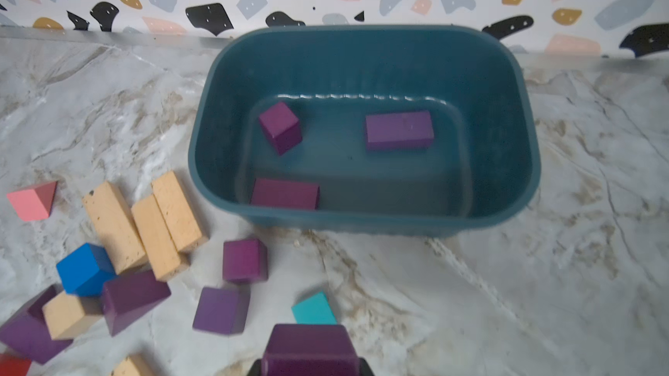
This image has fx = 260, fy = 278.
Edge to edge, the purple cube seen at column 278, row 120 spans 3.3 centimeters.
Relative to the camera, the teal-blue storage bin sits at a depth of 25.4 centimeters.
The purple cube seen at column 278, row 120 has a depth from the camera of 23.9 centimeters.
